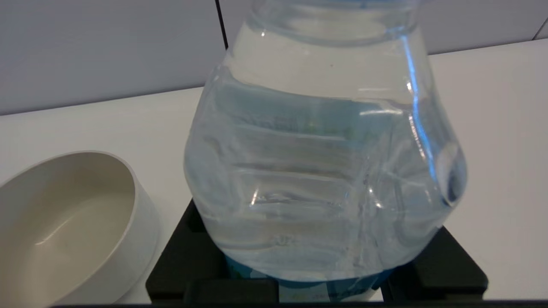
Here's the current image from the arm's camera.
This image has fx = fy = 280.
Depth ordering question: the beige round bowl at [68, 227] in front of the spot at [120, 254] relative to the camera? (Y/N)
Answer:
N
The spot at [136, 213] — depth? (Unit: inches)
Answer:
7.1 inches
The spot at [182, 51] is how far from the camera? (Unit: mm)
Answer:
324 millimeters
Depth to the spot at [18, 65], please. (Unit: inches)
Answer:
12.2 inches
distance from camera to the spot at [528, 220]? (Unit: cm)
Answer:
22.5 centimeters
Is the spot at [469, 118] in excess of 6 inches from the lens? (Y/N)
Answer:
Y
